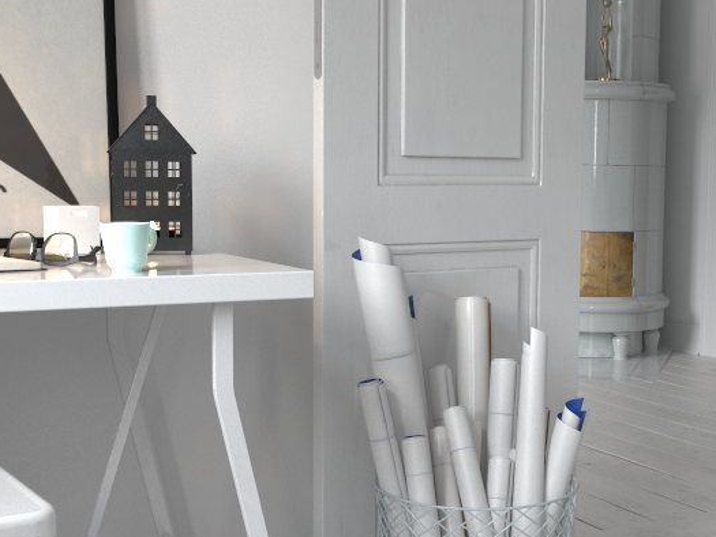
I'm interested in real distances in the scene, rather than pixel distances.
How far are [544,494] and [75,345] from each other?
2.92 ft

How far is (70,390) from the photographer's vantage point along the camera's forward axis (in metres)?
2.21

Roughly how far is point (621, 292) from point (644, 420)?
1437 millimetres

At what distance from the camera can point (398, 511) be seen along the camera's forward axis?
2.14 m

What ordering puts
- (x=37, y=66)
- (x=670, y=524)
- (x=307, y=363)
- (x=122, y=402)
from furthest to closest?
1. (x=670, y=524)
2. (x=307, y=363)
3. (x=122, y=402)
4. (x=37, y=66)

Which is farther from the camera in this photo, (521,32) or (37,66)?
(521,32)

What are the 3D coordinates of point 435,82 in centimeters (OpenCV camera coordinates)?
(15, -36, 235)

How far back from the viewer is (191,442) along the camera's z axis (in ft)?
7.60

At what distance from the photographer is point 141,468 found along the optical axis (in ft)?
7.21

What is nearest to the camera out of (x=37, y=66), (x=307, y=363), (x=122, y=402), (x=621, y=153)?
(x=37, y=66)

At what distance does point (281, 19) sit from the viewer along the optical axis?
2.33 metres

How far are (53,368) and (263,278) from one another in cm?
72

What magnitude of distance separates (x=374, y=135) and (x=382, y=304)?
0.33 m

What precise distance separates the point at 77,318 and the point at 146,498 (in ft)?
1.19

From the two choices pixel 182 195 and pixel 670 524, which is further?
pixel 670 524

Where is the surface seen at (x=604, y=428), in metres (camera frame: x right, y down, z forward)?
(0.88, 0.57, 4.26)

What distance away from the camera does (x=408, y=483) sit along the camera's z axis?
7.01ft

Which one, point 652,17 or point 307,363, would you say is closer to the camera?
point 307,363

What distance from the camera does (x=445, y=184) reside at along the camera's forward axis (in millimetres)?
2384

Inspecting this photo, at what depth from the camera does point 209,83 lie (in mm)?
2281

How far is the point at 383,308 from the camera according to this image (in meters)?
2.17

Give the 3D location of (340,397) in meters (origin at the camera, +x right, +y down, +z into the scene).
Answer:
(-0.03, 0.24, 2.27)

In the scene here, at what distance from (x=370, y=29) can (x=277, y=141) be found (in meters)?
0.28
